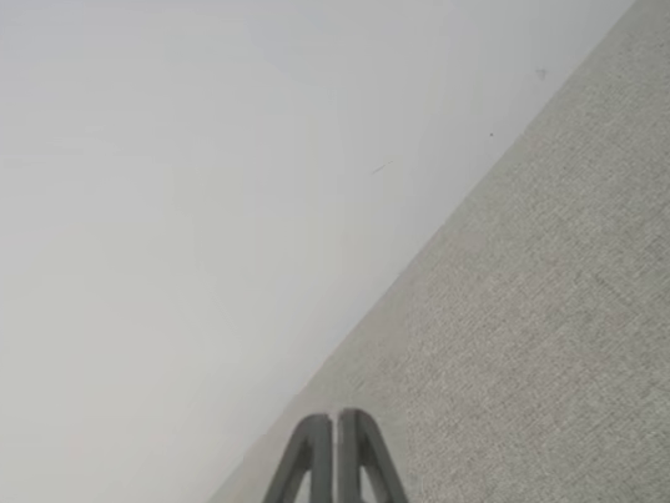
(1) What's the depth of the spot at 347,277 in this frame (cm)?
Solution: ~57.3 cm.
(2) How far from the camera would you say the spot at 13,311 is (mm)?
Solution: ~541 mm.
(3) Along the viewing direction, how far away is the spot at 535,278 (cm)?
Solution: ~29.0 cm.
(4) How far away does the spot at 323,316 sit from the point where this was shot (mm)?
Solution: ~581 mm.
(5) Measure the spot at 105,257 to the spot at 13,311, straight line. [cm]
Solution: ~10.0 cm.
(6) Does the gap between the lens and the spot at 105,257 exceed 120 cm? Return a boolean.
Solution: False
